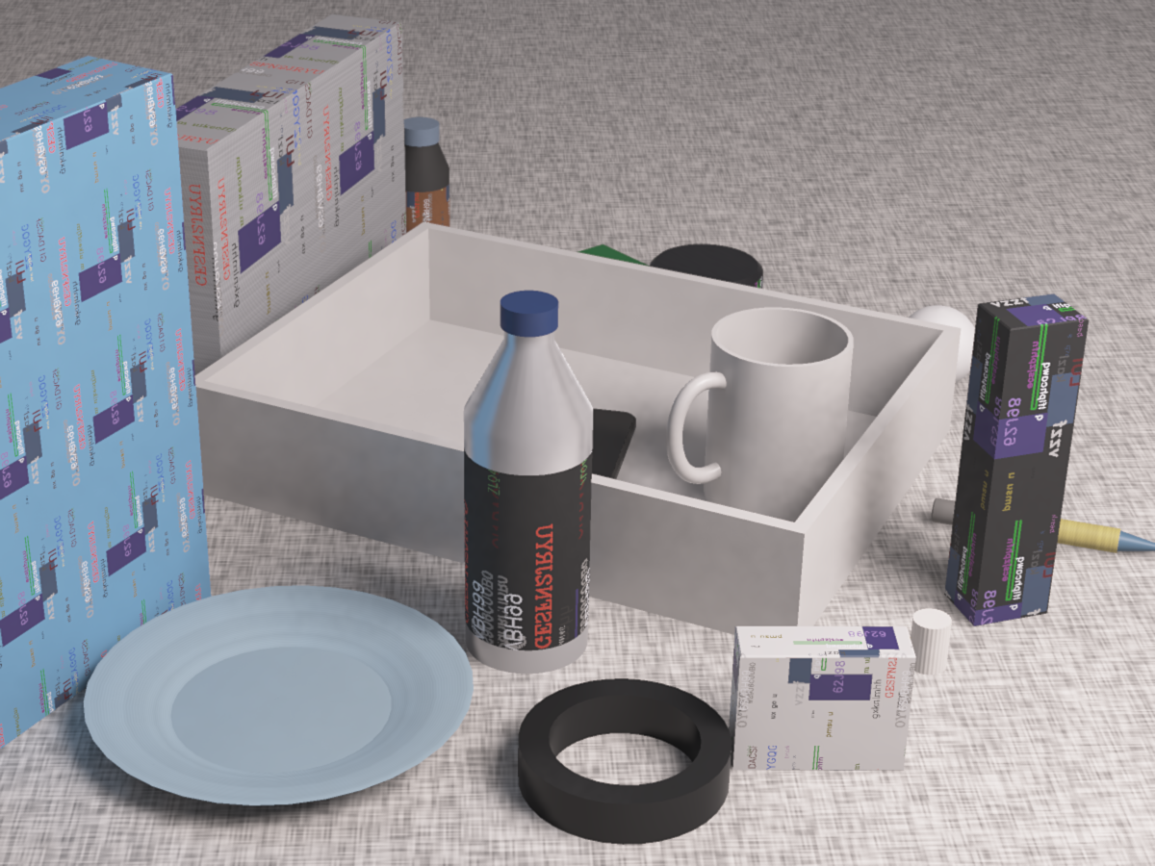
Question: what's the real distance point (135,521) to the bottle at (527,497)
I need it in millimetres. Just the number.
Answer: 213

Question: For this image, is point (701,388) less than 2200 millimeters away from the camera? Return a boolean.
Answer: true

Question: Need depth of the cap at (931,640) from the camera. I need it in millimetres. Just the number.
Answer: 1135

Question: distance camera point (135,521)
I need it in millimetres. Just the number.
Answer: 1121

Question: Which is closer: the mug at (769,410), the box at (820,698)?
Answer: box

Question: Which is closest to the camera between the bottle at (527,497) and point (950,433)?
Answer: bottle at (527,497)

